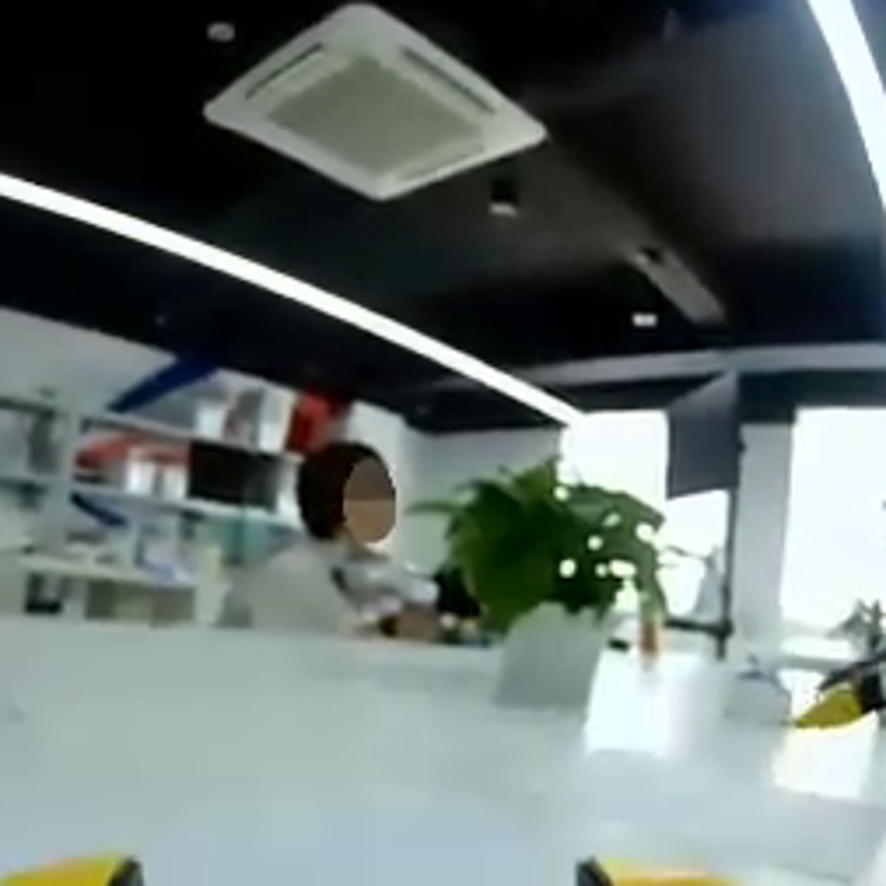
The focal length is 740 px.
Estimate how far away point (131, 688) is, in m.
0.70
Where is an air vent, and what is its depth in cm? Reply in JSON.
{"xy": [365, 103], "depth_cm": 225.2}
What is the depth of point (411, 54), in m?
1.94
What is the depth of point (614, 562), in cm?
94.2
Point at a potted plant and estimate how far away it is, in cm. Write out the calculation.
Position in the image: (544, 551)
Edge pixels: (522, 470), (602, 657)
Span in the image = √((602 - 522)² + (657 - 470)²) = 203 px
Actual span ≈ 26.9 cm
Depth = focal length · actual span / span in the image = 740 · 26.9 / 203 = 98.1 cm
